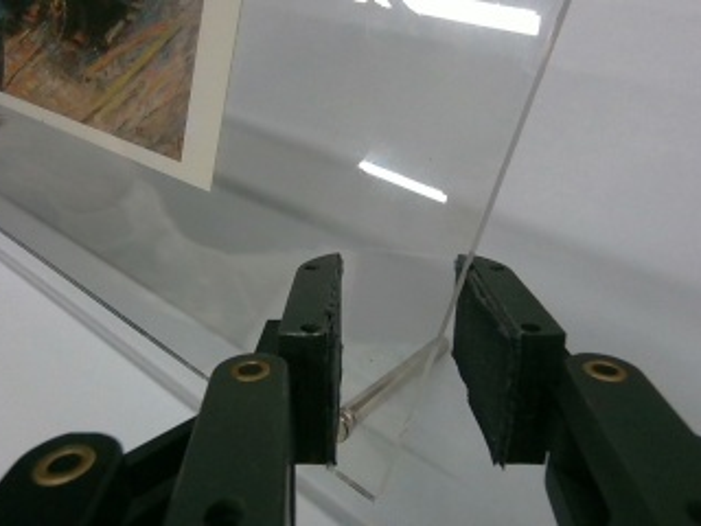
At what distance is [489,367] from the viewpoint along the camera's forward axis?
0.269 ft

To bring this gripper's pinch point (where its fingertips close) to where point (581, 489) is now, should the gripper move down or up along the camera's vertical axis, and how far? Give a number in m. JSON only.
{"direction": "down", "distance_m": 0.025}

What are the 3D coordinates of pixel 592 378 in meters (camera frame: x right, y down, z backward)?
(0.034, 0.016, -0.067)

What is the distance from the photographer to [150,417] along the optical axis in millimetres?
167

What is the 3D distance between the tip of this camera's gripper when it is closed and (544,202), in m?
0.12

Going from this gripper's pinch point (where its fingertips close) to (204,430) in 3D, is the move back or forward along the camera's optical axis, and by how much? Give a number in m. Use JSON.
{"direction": "back", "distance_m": 0.054}

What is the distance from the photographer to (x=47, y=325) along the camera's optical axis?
0.642ft

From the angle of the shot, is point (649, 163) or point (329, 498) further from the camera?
point (649, 163)

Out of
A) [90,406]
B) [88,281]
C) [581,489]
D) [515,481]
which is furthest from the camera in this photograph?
[88,281]

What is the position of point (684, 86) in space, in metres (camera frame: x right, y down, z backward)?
(0.173, -0.091, -0.241)

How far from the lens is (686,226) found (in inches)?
7.33

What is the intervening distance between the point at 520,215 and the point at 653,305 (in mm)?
61

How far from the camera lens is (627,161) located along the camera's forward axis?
21.3 centimetres

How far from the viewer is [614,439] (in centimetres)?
5.5

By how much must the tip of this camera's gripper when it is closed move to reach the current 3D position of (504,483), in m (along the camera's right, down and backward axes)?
(0.034, 0.058, -0.026)

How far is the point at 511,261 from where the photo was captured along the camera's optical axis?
0.19 metres

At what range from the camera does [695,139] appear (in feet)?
0.71

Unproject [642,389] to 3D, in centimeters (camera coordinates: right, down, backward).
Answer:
(4.0, 1.7, -6.4)

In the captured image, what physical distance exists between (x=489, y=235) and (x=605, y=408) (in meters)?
0.14

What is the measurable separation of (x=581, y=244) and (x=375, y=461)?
0.12 m

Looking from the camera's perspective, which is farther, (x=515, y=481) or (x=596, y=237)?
(x=596, y=237)

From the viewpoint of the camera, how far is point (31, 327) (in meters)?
0.20

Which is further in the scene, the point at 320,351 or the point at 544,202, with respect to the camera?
the point at 544,202

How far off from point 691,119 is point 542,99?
7.0 centimetres

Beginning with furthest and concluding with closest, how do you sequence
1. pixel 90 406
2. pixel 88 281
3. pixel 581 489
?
pixel 88 281, pixel 90 406, pixel 581 489

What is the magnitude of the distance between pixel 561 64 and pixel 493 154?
0.301 ft

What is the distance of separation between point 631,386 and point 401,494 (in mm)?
97
